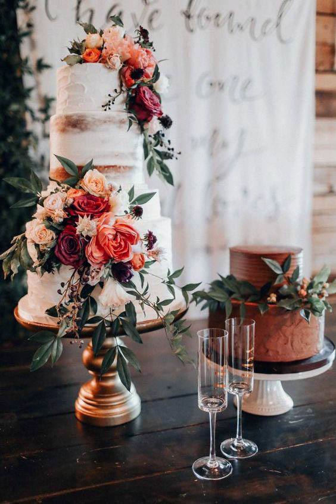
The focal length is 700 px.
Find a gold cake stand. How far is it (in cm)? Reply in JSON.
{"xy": [104, 387], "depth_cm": 125.3}
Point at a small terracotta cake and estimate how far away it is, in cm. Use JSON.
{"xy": [276, 320], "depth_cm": 121.4}
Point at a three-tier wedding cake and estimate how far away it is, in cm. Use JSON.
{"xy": [111, 159], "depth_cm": 125.9}
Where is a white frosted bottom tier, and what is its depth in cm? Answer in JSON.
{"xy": [53, 282], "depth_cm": 121.0}
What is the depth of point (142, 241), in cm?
116.8
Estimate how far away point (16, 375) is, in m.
1.410
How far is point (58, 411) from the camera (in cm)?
126.1
